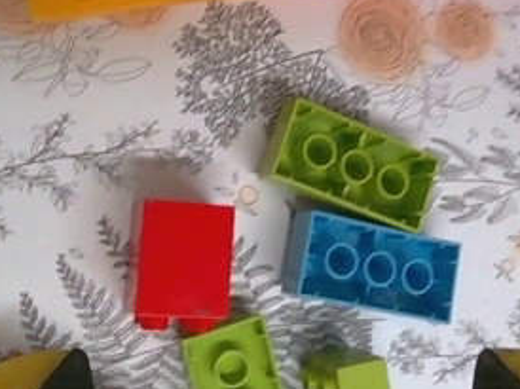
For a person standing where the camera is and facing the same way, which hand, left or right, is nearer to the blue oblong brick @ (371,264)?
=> Right
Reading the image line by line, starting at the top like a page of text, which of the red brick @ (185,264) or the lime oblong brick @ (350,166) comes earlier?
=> The lime oblong brick
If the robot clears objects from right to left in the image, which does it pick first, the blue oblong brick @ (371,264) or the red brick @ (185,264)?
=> The blue oblong brick
